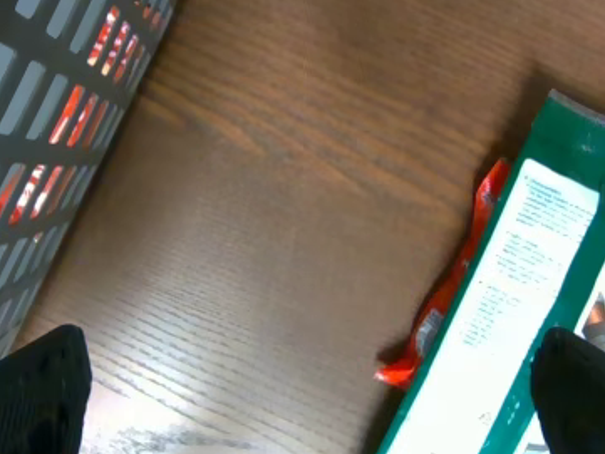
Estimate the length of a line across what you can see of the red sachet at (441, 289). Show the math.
Physical span ≈ 16.2 cm
Edges: (390, 384), (508, 168)
Span in the image = √((508 - 390)² + (384 - 168)²) = 246 px
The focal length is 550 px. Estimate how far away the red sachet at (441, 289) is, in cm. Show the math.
Depth = focal length × physical span / span in the image = 550 × 16.2 / 246 = 36.2 cm
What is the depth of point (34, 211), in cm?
24.5
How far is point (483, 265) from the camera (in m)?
0.323
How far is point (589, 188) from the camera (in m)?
0.328
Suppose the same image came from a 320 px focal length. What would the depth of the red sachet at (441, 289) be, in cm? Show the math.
Depth = focal length × physical span / span in the image = 320 × 16.2 / 246 = 21.1 cm
